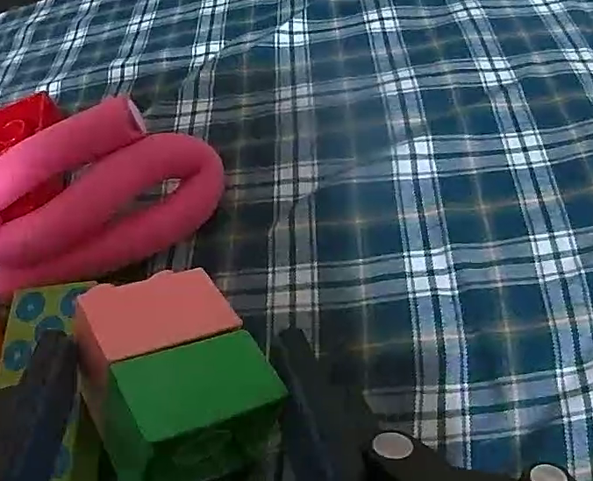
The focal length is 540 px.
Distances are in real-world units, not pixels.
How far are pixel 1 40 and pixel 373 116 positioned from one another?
0.759ft

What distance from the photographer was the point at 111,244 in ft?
0.495

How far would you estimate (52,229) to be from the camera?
0.142 meters

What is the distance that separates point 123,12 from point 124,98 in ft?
0.450

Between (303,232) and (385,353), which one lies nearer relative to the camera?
(385,353)

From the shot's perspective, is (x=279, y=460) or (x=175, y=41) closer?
(x=279, y=460)

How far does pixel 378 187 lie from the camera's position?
6.40 inches

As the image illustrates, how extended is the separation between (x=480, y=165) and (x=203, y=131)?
0.097 metres

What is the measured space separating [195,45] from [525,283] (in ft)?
0.548

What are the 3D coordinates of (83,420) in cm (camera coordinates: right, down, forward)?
(-5.1, 4.6, 12.2)

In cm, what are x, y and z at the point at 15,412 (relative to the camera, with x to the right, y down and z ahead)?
(-4.6, 3.1, 8.0)

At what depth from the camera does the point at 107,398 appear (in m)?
0.102

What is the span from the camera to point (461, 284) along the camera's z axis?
0.141 meters

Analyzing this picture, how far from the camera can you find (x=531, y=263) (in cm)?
14.0

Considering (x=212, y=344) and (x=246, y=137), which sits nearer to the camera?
(x=212, y=344)

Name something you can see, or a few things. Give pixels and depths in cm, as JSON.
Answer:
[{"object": "plaid cloth", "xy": [567, 201], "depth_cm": 14.8}, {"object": "pink-and-green block", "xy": [180, 379], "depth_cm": 10.0}]

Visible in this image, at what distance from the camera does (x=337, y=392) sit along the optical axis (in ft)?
0.318

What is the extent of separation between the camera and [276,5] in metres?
0.229
